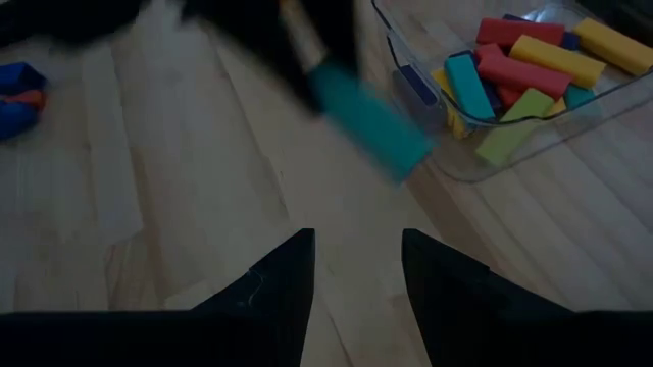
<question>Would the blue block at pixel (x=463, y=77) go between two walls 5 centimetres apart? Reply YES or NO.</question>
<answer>YES</answer>
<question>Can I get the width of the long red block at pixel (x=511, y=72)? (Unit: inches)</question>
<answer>About 1 inch, judging by the image.</answer>
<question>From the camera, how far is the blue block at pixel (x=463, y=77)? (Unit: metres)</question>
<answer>It's 0.30 metres away.</answer>
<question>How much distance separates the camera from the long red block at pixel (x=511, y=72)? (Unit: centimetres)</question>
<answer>Approximately 30 centimetres.</answer>
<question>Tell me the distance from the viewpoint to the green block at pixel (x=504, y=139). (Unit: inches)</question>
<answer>Its depth is about 11 inches.</answer>
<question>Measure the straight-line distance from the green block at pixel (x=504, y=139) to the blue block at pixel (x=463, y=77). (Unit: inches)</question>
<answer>Estimated: 3 inches.</answer>
